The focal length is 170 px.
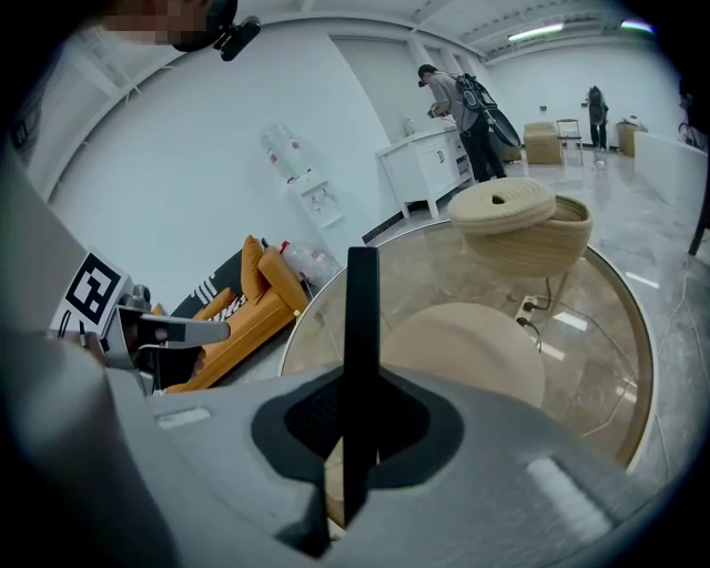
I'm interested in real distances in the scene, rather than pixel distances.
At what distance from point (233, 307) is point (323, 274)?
694 mm

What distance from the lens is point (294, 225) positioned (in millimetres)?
1394

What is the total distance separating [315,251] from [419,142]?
1318 mm

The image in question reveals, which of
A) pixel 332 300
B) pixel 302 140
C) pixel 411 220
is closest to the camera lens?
pixel 332 300

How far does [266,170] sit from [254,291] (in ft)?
3.348

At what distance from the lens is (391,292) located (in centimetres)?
50.1

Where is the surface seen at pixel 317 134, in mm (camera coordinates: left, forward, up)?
(403, 1210, 1289)

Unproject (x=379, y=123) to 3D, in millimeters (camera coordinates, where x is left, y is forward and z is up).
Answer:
(-185, 1415, 1654)

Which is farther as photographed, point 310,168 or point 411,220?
point 411,220

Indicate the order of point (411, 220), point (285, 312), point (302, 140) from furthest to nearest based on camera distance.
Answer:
point (411, 220) → point (302, 140) → point (285, 312)

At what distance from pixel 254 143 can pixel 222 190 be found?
0.464 meters

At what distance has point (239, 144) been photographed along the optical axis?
3.142ft

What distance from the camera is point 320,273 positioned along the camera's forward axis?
4.230ft

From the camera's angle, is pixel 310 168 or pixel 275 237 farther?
pixel 275 237

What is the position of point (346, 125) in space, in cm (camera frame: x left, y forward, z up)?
(15.4, 128.8, 147.1)

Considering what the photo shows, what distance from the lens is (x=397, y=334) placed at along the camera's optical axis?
1.716 feet

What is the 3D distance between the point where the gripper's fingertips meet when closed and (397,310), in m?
0.433

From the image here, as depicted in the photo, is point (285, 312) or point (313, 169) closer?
point (285, 312)

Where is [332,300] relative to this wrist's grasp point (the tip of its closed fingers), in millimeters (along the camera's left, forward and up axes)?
(74, 336, -6)

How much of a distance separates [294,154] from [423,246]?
48.11 inches

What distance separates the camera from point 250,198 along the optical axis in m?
1.149

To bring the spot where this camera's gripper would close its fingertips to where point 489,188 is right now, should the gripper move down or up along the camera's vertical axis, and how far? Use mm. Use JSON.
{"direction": "up", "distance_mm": 221}

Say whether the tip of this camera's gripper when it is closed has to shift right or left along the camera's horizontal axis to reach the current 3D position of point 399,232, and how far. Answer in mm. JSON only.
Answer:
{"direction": "right", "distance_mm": 385}

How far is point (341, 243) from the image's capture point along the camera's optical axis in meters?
1.368

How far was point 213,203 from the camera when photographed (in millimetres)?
1022

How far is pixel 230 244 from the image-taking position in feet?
3.888

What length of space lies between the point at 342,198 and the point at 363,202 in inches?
9.24
